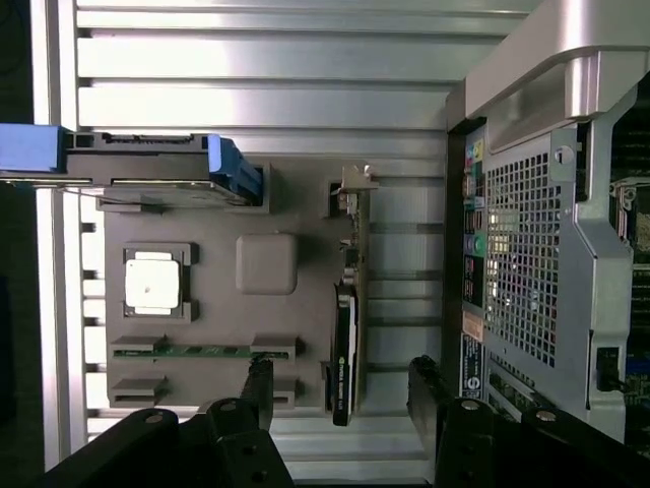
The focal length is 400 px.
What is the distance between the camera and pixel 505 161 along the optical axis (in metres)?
0.26

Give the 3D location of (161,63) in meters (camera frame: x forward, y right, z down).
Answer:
(0.329, -0.134, -0.153)

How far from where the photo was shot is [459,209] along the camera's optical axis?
0.32 meters

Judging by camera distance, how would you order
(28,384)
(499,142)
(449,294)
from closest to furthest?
(499,142)
(449,294)
(28,384)

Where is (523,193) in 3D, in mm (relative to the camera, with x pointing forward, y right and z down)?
(232, 116, -32)

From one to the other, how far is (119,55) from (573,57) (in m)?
0.33

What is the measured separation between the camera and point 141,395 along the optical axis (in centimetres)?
31.4

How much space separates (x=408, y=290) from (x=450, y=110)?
5.88 inches

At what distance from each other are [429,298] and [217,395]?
0.20 metres

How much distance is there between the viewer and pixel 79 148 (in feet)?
0.58

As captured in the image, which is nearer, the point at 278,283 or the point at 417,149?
the point at 278,283

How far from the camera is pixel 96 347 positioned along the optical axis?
33.7 cm

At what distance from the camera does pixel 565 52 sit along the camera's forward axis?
6.87 inches

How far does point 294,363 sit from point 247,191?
142 mm

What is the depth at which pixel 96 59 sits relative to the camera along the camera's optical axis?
1.077 ft

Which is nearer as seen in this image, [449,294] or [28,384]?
[449,294]

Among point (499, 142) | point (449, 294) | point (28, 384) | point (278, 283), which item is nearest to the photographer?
point (278, 283)

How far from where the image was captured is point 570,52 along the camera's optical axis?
0.17m

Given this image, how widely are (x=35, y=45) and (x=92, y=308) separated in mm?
223

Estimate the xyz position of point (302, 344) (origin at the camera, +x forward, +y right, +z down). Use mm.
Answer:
(336, -18, 80)

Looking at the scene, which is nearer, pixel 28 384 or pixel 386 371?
pixel 386 371

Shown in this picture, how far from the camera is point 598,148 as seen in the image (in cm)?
18.5

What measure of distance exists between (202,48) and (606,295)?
0.33m
